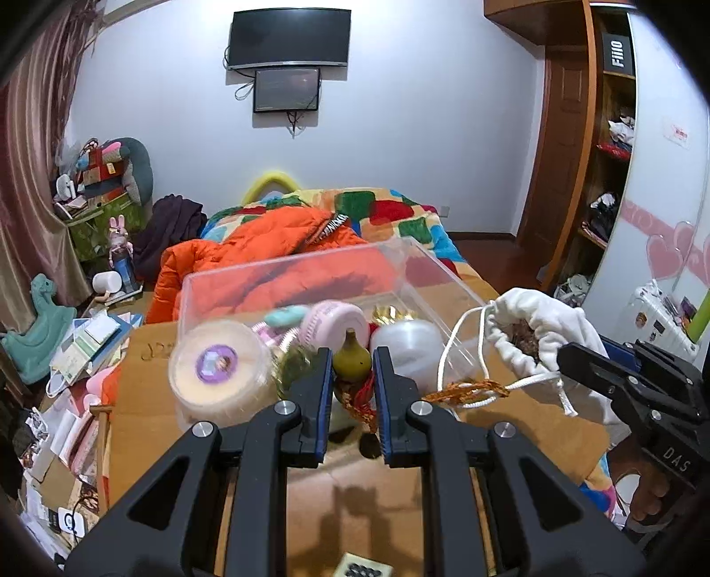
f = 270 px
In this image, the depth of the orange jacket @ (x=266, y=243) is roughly 0.393 meters.
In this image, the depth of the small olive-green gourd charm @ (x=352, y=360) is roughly 0.109 meters.
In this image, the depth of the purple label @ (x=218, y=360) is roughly 0.145 meters.
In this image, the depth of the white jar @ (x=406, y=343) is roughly 0.203 meters.
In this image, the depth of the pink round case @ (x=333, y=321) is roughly 0.214 meters.
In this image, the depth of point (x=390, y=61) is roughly 1.324 meters.
